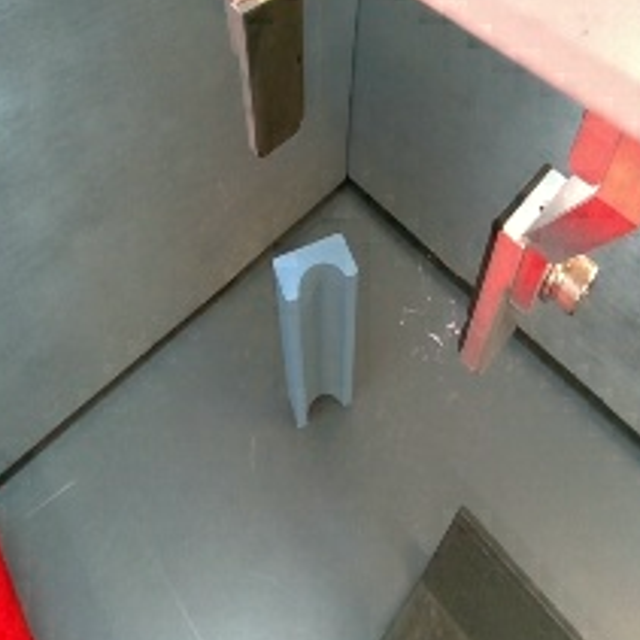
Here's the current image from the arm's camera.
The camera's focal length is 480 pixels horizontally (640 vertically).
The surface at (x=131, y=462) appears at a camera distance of 304 millimetres.
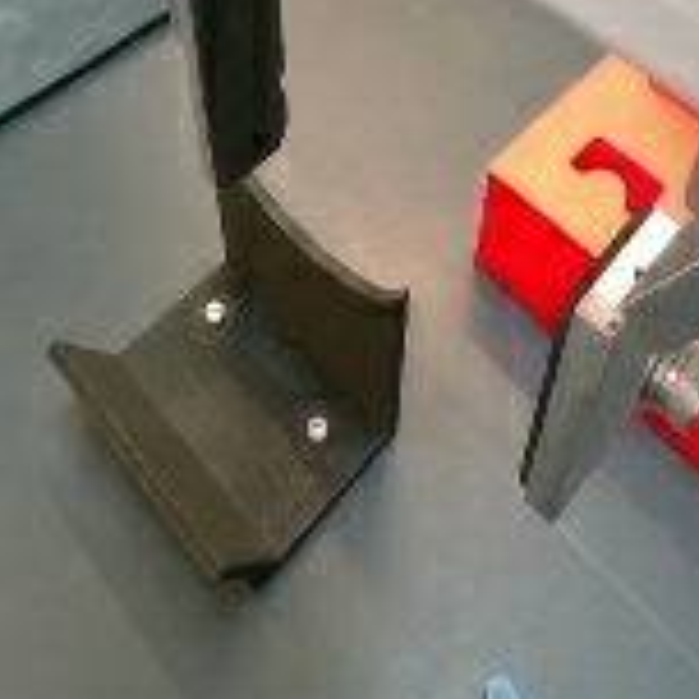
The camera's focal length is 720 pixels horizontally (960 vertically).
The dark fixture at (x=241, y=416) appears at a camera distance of 338 millimetres.
